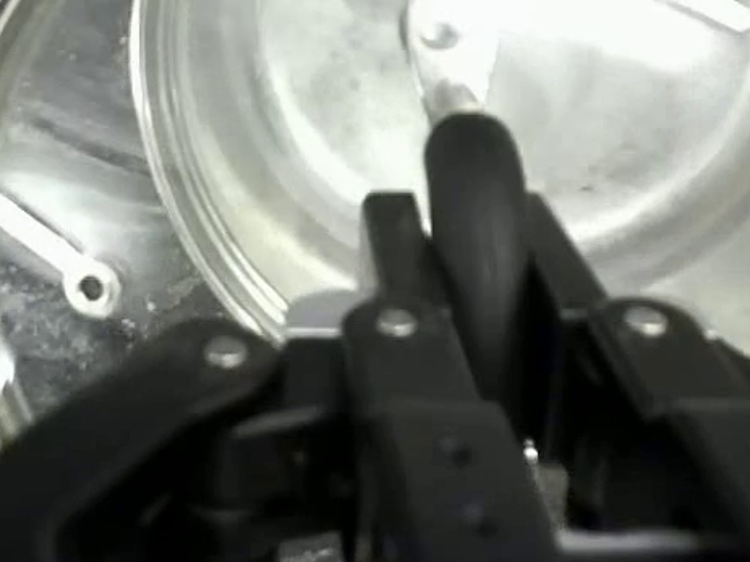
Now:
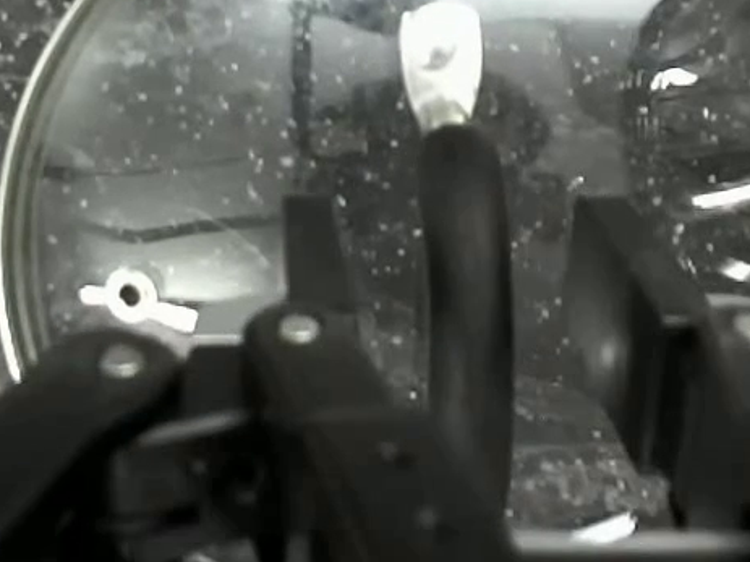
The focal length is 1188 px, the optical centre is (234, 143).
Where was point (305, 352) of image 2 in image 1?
on the gripper
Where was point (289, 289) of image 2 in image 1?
on the gripper
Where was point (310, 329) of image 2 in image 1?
on the gripper
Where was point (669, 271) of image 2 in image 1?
on the gripper
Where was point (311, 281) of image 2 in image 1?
on the gripper
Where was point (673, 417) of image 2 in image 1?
on the gripper
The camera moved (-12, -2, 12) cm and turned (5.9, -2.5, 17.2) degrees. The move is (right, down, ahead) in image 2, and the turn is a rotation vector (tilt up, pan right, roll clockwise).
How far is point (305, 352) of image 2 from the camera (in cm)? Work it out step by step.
Same point in image 1: it moves with the camera, so can't triangulate
Estimated depth ≈ 12.1 cm
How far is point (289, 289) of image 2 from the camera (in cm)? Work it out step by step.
Same point in image 1: it moves with the camera, so can't triangulate
Estimated depth ≈ 13.8 cm
